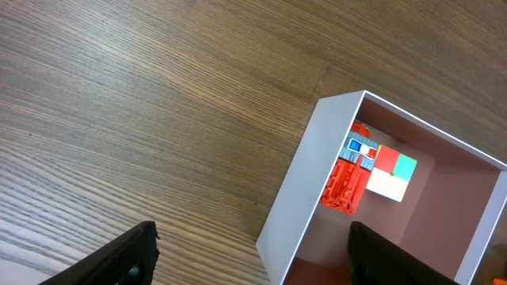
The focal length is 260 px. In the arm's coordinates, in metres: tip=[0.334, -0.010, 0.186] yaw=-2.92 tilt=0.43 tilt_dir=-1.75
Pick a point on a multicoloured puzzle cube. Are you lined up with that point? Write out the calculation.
Multicoloured puzzle cube: at (393, 170)
Spot straight below the gripper: (221, 162)
Offset right in the picture ≈ 0.176 m
Offset up in the picture ≈ -0.004 m
Picture right, in the arm's axes = (cos(yaw), sin(yaw)) = (cos(-2.92), sin(-2.92)) = (-0.976, -0.220)
Picture up, in the arm's axes = (-sin(yaw), cos(yaw)) = (0.220, -0.976)
Move = offset right * picture right + offset up * picture up = 0.176 * (-0.976, -0.220) + (-0.004) * (0.220, -0.976) = (-0.173, -0.035) m
Target = tip + move = (0.334, -0.010) + (-0.173, -0.035) = (0.161, -0.045) m
Length of the move = sqrt((-0.173)^2 + (-0.035)^2) = 0.177 m
Lined up (within 0.02 m)? 0.177 >= 0.02, so no
